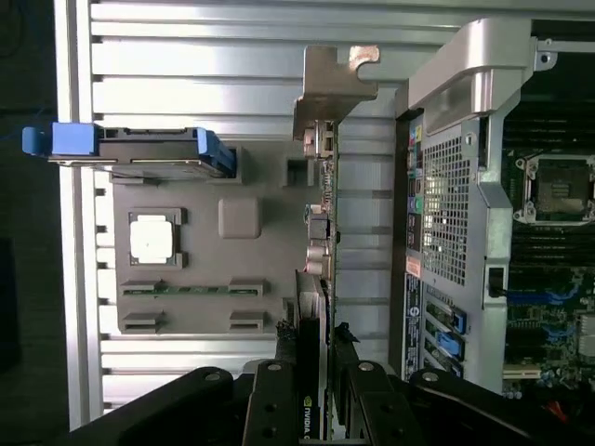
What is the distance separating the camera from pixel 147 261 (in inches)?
14.86

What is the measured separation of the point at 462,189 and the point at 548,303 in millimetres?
228

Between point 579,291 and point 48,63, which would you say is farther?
point 48,63

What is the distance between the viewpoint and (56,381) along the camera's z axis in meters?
1.30

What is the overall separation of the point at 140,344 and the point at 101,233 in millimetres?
130

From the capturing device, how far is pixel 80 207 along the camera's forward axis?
39.0 cm

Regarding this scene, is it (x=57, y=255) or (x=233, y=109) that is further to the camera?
(x=57, y=255)

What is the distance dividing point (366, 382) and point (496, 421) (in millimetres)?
31

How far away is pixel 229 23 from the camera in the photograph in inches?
15.06

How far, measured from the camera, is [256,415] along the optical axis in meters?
0.08

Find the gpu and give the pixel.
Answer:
[318,233]

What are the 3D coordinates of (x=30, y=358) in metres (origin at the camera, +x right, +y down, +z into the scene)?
(-0.955, 0.469, 1.296)

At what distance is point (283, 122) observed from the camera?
1.290 feet

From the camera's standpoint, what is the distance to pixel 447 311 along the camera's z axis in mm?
295

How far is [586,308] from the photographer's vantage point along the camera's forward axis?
1.309 ft

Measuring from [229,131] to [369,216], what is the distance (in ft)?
0.58

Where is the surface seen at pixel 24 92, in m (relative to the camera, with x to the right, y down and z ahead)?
(-0.929, -0.461, 1.235)

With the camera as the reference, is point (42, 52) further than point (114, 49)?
Yes
